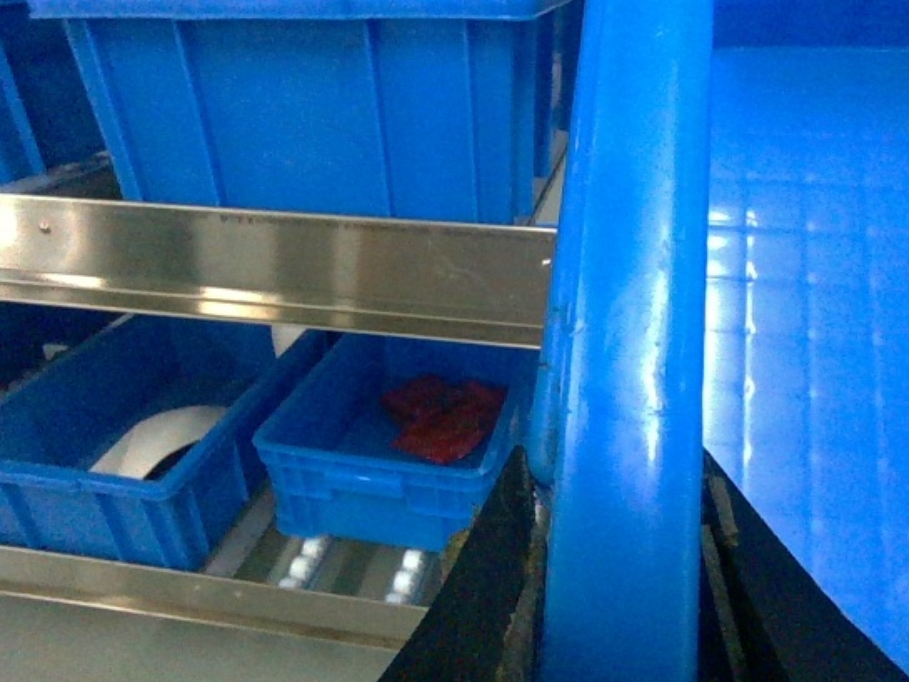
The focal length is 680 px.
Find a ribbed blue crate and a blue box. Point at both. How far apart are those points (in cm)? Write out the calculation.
Ribbed blue crate: pixel (339, 479), depth ≈ 88.6 cm
Blue box: pixel (327, 95), depth ≈ 47.3 cm
Offset across the image ≈ 39.0 cm
Depth offset = 88.6 − 47.3 = 41.3 cm
Distance = √(offset across the image² + depth offset²) = √(39.0² + 41.3²) = 56.8 cm
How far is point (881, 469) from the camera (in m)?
0.219
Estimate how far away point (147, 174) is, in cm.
53.5
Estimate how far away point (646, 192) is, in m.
0.087
